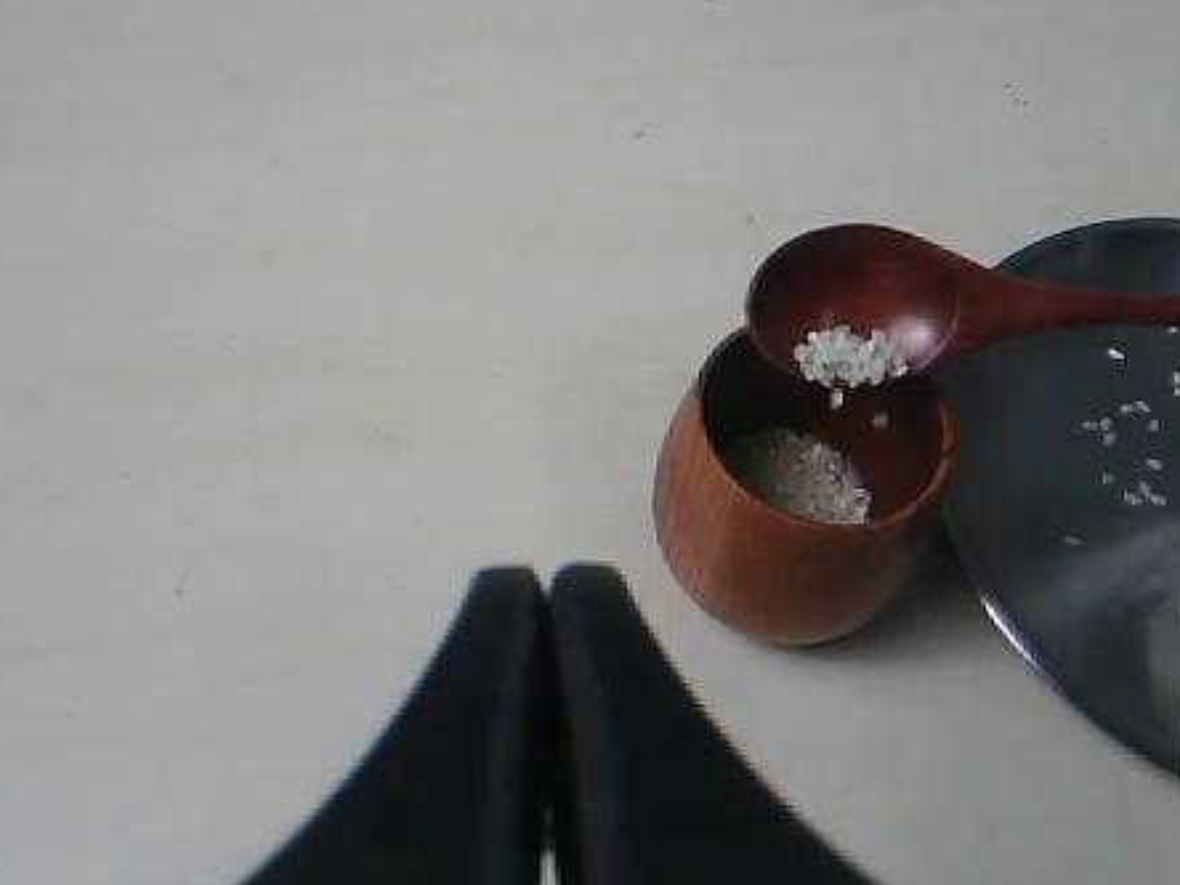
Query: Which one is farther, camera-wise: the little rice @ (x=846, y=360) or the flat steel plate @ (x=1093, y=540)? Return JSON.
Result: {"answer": "flat steel plate"}
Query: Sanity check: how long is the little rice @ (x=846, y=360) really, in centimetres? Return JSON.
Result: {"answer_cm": 2.7}
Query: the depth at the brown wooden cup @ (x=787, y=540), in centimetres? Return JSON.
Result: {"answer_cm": 32.6}
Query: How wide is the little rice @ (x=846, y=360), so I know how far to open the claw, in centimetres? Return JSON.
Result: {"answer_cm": 1.7}
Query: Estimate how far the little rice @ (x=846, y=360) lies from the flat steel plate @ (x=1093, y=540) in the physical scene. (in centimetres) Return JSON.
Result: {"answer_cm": 12.9}
